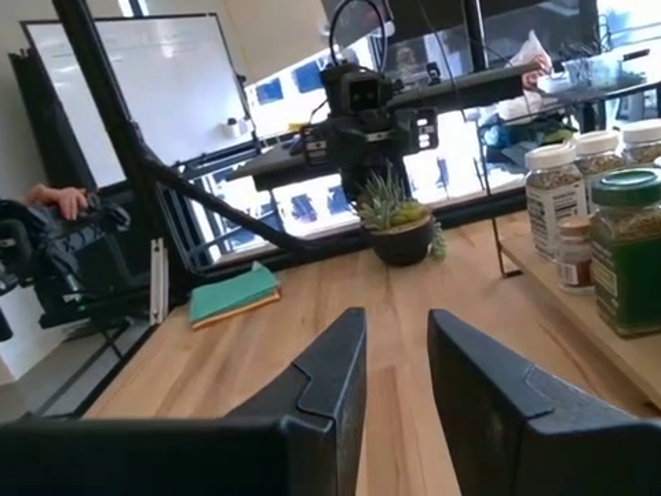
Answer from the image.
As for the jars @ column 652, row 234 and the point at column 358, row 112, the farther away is the point at column 358, row 112.
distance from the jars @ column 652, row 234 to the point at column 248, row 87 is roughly 307.7 centimetres
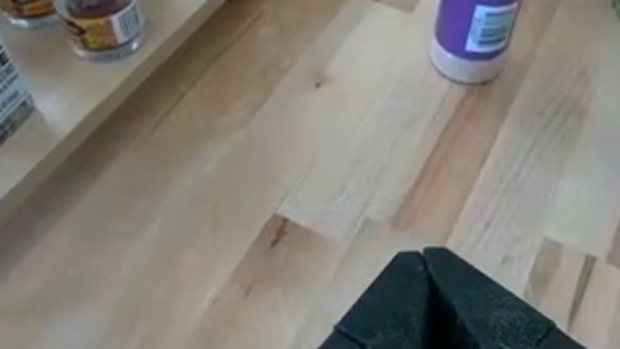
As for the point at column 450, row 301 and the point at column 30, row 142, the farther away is the point at column 30, row 142.
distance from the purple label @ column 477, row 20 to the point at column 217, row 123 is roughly 16.0 centimetres
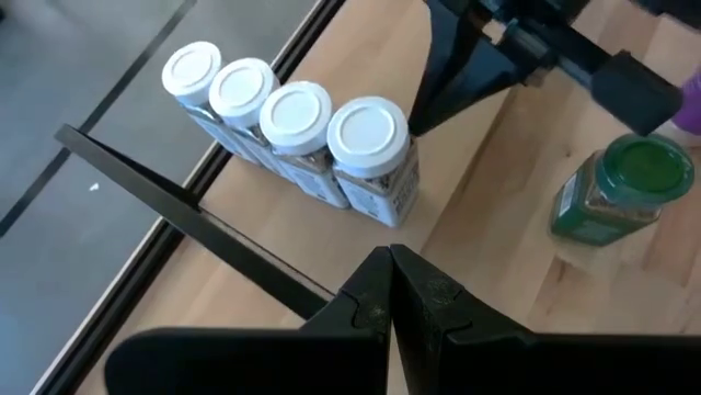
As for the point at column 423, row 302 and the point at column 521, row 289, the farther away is the point at column 521, row 289.
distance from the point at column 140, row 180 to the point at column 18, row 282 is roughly 178.7 centimetres
